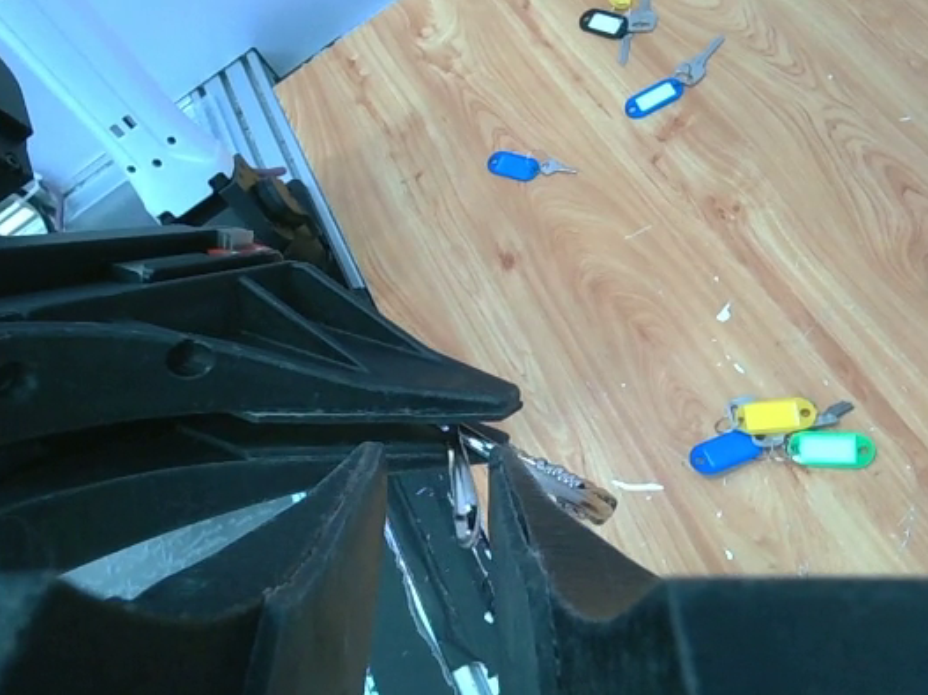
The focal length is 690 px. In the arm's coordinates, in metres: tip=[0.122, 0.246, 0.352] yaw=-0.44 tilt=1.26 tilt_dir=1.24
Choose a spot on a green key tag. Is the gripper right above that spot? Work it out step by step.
Green key tag: pixel (812, 447)
Where the gripper would land: (622, 580)
Error right in the picture ≈ 0.127 m
Error up in the picture ≈ 0.076 m
Picture right, in the arm's axes = (cos(yaw), sin(yaw)) = (cos(-0.44), sin(-0.44)) = (0.905, -0.426)
Picture up, in the arm's axes = (-sin(yaw), cos(yaw)) = (0.426, 0.905)
Move = error right × picture right + error up × picture up = 0.127 × (0.905, -0.426) + 0.076 × (0.426, 0.905) = (0.147, 0.015) m
New position = tip + move = (0.122, 0.246) + (0.147, 0.015) = (0.269, 0.261) m
Distance to move = √(0.147² + 0.015²) = 0.148 m
Lined up (within 0.02 m)? 0.148 ≥ 0.02, so no
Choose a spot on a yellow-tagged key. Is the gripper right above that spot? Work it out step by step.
Yellow-tagged key: pixel (784, 416)
Where the gripper would land: (622, 580)
Error right in the picture ≈ 0.113 m
Error up in the picture ≈ 0.098 m
Picture right, in the arm's axes = (cos(yaw), sin(yaw)) = (cos(-0.44), sin(-0.44)) = (0.905, -0.426)
Picture up, in the arm's axes = (-sin(yaw), cos(yaw)) = (0.426, 0.905)
Move = error right × picture right + error up × picture up = 0.113 × (0.905, -0.426) + 0.098 × (0.426, 0.905) = (0.144, 0.041) m
New position = tip + move = (0.122, 0.246) + (0.144, 0.041) = (0.266, 0.287) m
Distance to move = √(0.144² + 0.041²) = 0.150 m
Lined up (within 0.02 m)? 0.150 ≥ 0.02, so no
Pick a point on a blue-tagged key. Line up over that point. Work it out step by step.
Blue-tagged key: pixel (735, 447)
Where the gripper would land: (622, 580)
Error right in the picture ≈ 0.081 m
Error up in the picture ≈ 0.080 m
Picture right, in the arm's axes = (cos(yaw), sin(yaw)) = (cos(-0.44), sin(-0.44)) = (0.905, -0.426)
Picture up, in the arm's axes = (-sin(yaw), cos(yaw)) = (0.426, 0.905)
Move = error right × picture right + error up × picture up = 0.081 × (0.905, -0.426) + 0.080 × (0.426, 0.905) = (0.107, 0.038) m
New position = tip + move = (0.122, 0.246) + (0.107, 0.038) = (0.229, 0.284) m
Distance to move = √(0.107² + 0.038²) = 0.114 m
Lined up before moving (within 0.02 m)? 0.114 ≥ 0.02, so no
